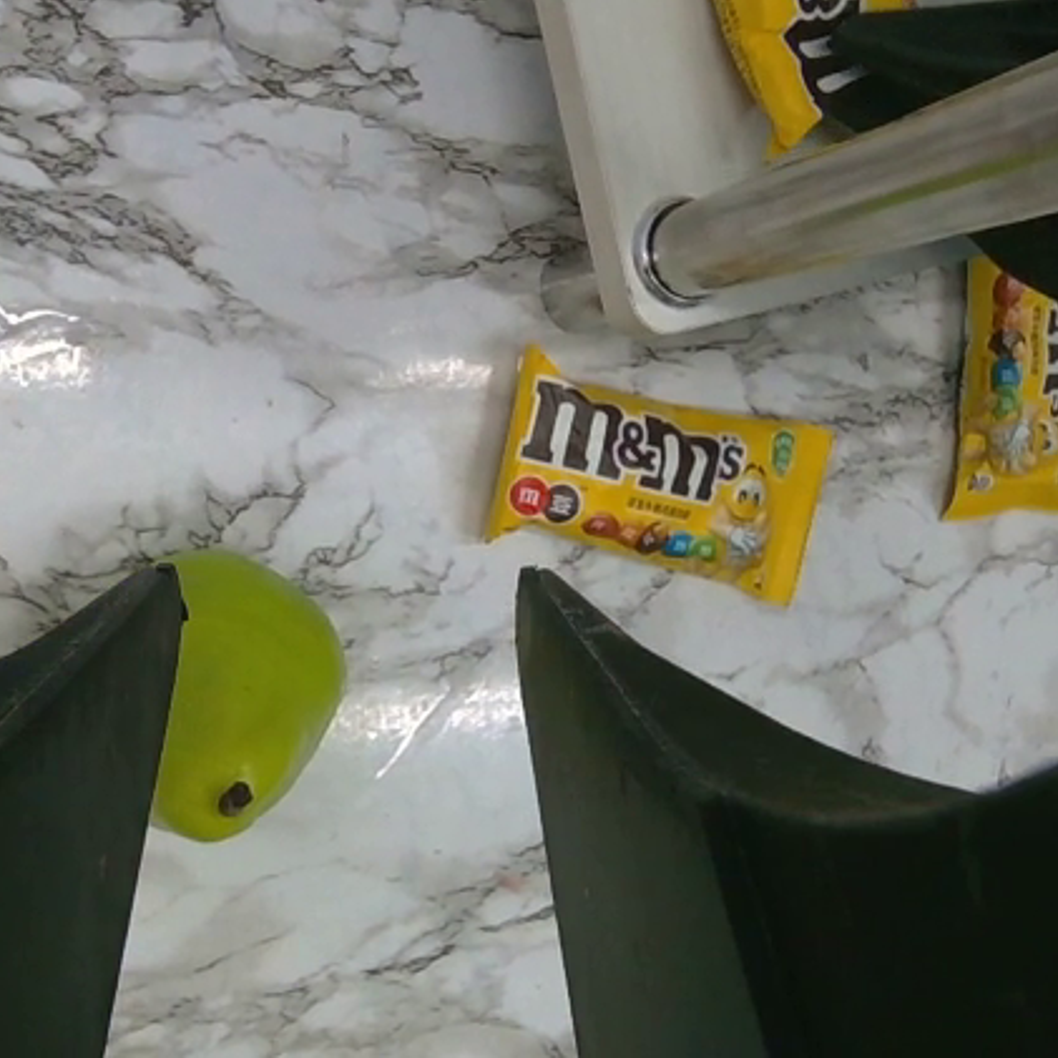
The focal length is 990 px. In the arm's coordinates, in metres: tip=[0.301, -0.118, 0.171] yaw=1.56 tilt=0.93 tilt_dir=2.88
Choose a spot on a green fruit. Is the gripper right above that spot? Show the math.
Green fruit: at (260, 687)
Spot straight below the gripper: (217, 541)
Error right in the picture ≈ 0.003 m
Error up in the picture ≈ -0.031 m
Picture right, in the arm's axes = (cos(yaw), sin(yaw)) = (cos(1.56), sin(1.56)) = (0.011, 1.000)
Picture up, in the arm's axes = (-sin(yaw), cos(yaw)) = (-1.000, 0.011)
Move = error right * picture right + error up * picture up = 0.003 * (0.011, 1.000) + (-0.031) * (-1.000, 0.011) = (0.031, 0.003) m
Goal = tip + move = (0.301, -0.118) + (0.031, 0.003) = (0.332, -0.115) m
Length of the move = sqrt(0.031^2 + 0.003^2) = 0.031 m
Lined up (within 0.02 m)? 0.031 >= 0.02, so no
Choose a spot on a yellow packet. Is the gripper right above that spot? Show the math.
Yellow packet: at (694, 491)
Spot straight below the gripper: (217, 541)
Error right in the picture ≈ 0.158 m
Error up in the picture ≈ 0.013 m
Picture right, in the arm's axes = (cos(yaw), sin(yaw)) = (cos(1.56), sin(1.56)) = (0.011, 1.000)
Picture up, in the arm's axes = (-sin(yaw), cos(yaw)) = (-1.000, 0.011)
Move = error right * picture right + error up * picture up = 0.158 * (0.011, 1.000) + 0.013 * (-1.000, 0.011) = (-0.011, 0.158) m
Goal = tip + move = (0.301, -0.118) + (-0.011, 0.158) = (0.290, 0.040) m
Length of the move = sqrt((-0.011)^2 + 0.158^2) = 0.158 m
Lined up (within 0.02 m)? 0.158 >= 0.02, so no
